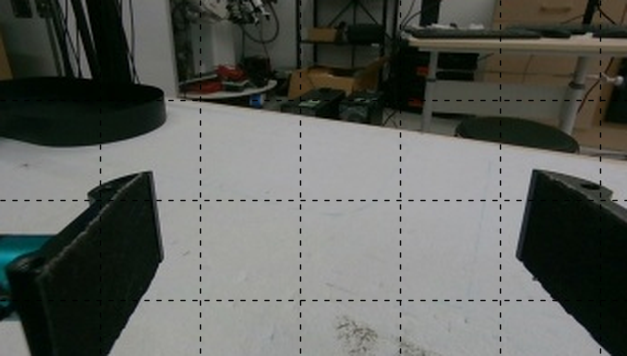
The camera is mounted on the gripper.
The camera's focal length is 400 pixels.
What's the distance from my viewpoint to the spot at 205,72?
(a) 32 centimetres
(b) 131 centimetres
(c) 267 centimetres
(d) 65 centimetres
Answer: (c)
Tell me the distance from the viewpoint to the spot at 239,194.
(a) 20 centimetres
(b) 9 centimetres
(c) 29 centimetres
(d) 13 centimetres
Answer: (c)
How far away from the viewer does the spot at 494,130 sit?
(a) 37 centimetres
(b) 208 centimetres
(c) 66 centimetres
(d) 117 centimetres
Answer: (d)
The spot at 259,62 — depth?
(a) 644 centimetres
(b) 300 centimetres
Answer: (b)
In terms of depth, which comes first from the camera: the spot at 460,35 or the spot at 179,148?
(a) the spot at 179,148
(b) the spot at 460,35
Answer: (a)
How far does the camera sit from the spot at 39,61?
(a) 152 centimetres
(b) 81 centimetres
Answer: (a)
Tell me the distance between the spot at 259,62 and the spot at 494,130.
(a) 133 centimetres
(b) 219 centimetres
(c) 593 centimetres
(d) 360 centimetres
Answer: (b)
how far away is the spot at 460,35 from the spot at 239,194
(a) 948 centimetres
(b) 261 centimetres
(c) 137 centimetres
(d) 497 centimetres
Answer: (c)
